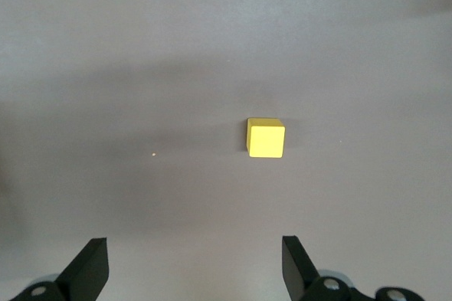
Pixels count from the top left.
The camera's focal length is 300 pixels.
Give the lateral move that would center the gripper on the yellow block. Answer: right 8.7 cm
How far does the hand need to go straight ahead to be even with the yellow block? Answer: 28.1 cm
